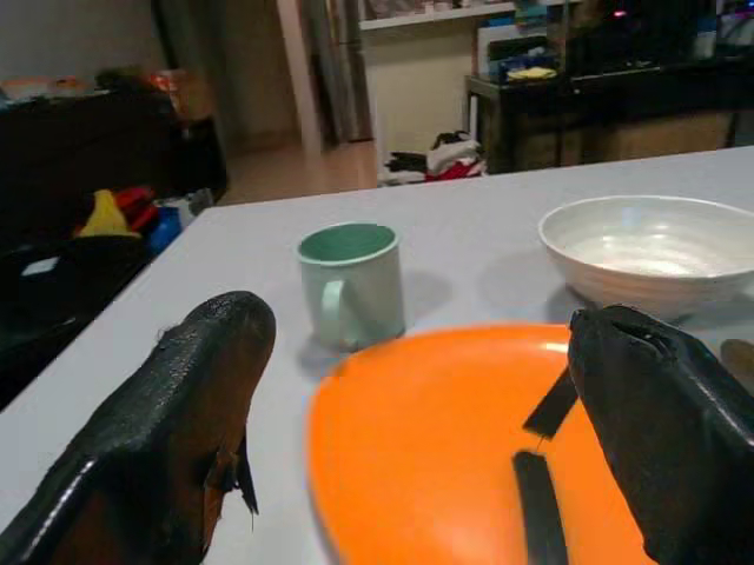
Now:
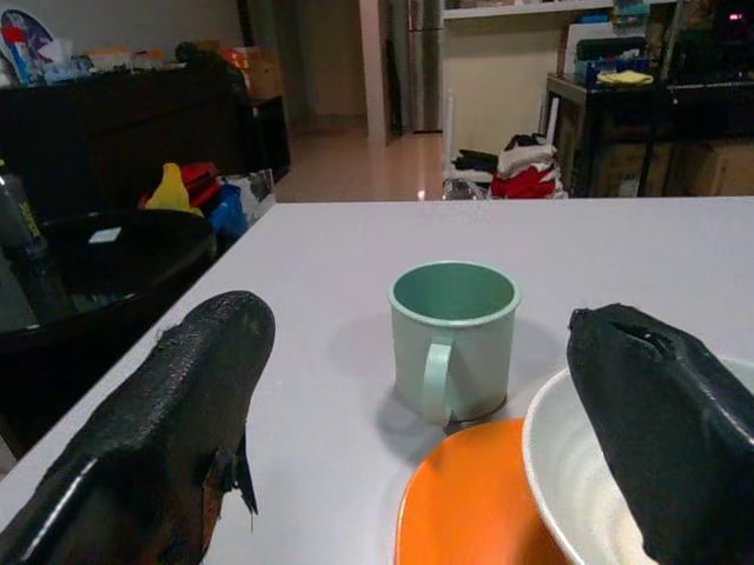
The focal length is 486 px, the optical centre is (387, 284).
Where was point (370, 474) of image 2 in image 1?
[291, 397]
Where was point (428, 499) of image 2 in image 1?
[334, 402]
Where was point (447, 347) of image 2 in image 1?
[339, 282]
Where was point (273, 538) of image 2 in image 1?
hidden
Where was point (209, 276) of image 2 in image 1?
[145, 273]
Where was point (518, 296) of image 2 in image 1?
[399, 238]
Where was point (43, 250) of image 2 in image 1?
out of view
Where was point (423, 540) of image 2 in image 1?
[329, 428]
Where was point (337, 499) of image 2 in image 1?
[263, 417]
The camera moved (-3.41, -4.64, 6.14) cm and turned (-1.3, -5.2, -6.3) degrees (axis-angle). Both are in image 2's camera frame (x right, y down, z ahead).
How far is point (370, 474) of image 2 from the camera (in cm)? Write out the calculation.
Same point in image 1: (291, 397)
Lens distortion: small
Without the rotation = (291, 397) rotated by (1.3, 5.2, 6.3) degrees = (325, 375)
Shift in y = 375 - 474 = -99 px
Pixels from centre = 375 - 284 = 91 px
Depth = (focal length × move down - pixels from centre × move ahead) / shift = (486 × (-4.64) - 91 × 6.14) / (-99) = (-2255.04 - 558.74) / (-99) = -2813.78 / (-99) = 28.4 cm
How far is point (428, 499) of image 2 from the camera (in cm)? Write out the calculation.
Same point in image 1: (334, 402)
Lens distortion: small
Without the rotation = (334, 402) rotated by (1.3, 5.2, 6.3) degrees = (367, 386)
Shift in y = 386 - 499 = -113 px
Pixels from centre = 386 - 284 = 102 px
Depth = (focal length × move down - pixels from centre × move ahead) / shift = (486 × (-4.64) - 102 × 6.14) / (-113) = (-2255.04 - 626.28) / (-113) = -2881.32 / (-113) = 25.5 cm
